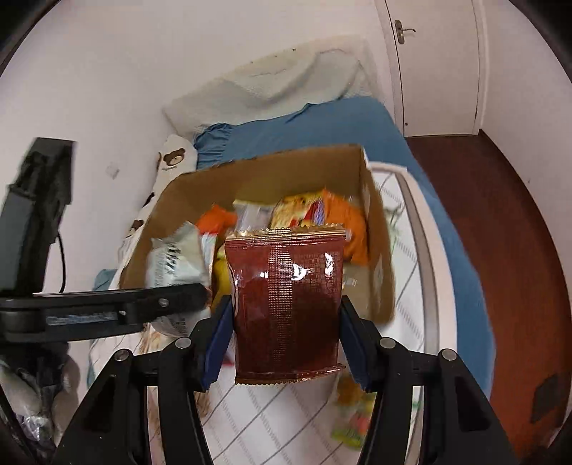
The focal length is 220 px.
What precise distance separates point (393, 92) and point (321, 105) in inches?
22.68

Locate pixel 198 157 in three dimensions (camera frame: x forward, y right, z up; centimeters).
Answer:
(132.3, -57.6, 56.4)

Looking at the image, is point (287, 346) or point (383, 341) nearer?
point (383, 341)

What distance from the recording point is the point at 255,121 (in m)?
1.356

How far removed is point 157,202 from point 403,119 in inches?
69.81

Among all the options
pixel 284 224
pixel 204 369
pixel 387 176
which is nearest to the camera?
pixel 204 369

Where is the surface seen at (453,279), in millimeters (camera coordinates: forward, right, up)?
(220, 218, -49)

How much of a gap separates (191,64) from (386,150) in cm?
134.5

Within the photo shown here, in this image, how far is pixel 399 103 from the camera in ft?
4.063

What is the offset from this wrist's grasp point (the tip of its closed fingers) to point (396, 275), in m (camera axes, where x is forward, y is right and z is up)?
(0.130, 0.145, -0.008)

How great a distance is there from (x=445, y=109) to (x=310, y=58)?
1156mm

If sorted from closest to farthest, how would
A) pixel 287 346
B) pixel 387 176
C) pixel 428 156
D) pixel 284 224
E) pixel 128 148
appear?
pixel 287 346, pixel 284 224, pixel 387 176, pixel 128 148, pixel 428 156

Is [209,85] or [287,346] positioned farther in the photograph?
[209,85]

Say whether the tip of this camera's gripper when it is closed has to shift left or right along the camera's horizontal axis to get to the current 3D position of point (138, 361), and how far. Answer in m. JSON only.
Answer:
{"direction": "left", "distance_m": 0.057}

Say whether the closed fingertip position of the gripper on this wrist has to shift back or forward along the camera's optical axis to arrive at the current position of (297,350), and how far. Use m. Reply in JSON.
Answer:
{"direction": "back", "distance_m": 0.026}

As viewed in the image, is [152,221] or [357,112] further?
[357,112]

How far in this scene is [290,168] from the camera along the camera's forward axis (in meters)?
0.322

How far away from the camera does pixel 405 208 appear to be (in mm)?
305

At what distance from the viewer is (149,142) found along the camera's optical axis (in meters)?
1.199

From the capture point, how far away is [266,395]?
227 mm

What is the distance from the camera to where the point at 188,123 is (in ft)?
4.538

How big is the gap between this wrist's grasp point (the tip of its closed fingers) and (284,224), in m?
0.187

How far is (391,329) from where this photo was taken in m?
0.228

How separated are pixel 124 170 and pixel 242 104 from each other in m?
0.886

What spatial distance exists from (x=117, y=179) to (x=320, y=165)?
1.242 meters

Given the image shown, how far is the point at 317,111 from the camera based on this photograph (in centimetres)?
117.7

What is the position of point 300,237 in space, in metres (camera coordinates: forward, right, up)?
(0.108, 0.008, 0.002)
